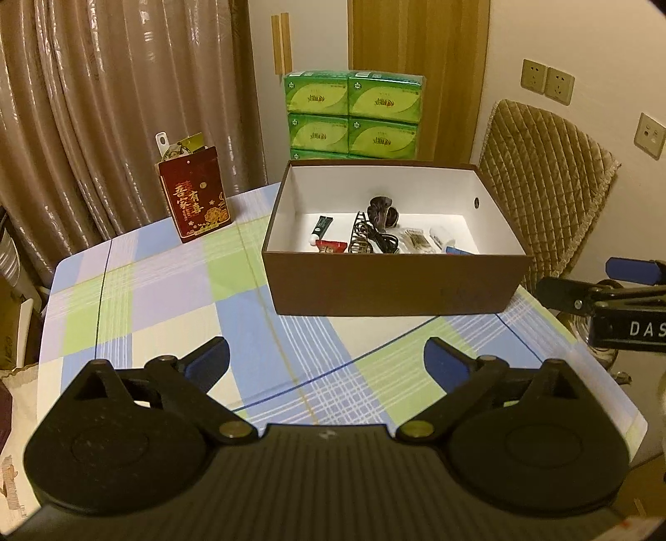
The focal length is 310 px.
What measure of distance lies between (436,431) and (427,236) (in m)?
0.511

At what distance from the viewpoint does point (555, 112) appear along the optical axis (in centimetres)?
60.6

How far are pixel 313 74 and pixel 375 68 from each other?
190mm

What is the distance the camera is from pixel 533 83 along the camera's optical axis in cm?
62.5

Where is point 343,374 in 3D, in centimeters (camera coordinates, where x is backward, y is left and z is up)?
(-36.1, -1.7, -13.1)

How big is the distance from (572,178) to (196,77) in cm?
141.0

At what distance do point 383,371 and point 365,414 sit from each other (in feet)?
0.199

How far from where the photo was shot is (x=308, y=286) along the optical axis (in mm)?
377

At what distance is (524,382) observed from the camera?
76 millimetres

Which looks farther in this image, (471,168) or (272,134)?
(272,134)

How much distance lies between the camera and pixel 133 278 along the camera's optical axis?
0.476 metres

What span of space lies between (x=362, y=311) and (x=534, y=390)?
34.6cm

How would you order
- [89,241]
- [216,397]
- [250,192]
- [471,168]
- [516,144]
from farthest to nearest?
[89,241] > [516,144] > [250,192] > [471,168] > [216,397]

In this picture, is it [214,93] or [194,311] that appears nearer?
[194,311]

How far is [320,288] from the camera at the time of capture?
0.380m

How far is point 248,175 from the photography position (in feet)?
4.942

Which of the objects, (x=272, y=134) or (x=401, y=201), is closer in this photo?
(x=401, y=201)

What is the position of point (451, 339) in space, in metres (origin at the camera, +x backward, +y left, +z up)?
(-0.389, -0.164, -0.099)

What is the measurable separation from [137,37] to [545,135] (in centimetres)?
150.5

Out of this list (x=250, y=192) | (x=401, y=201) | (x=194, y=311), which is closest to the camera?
(x=194, y=311)

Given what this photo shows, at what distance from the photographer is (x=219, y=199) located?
525 millimetres

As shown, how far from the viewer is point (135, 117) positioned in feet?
3.463

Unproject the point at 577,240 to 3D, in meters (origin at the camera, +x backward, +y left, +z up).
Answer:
(-0.626, -0.655, 0.069)
